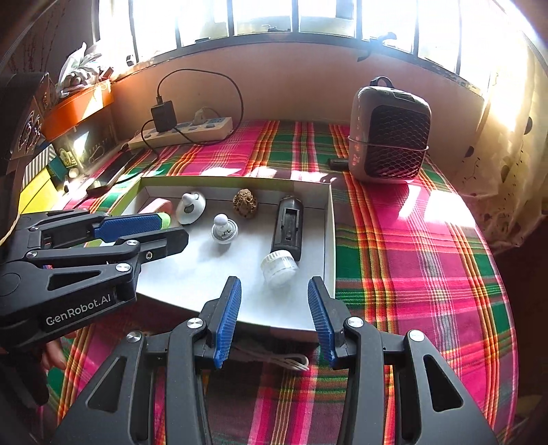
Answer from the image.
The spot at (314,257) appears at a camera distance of 7.4 inches.
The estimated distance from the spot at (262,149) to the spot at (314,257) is 9.0 inches.
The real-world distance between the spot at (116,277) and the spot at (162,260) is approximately 5.1 inches.
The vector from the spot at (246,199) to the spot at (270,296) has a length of 3.7 inches.
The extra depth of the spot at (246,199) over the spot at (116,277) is 5.3 inches.
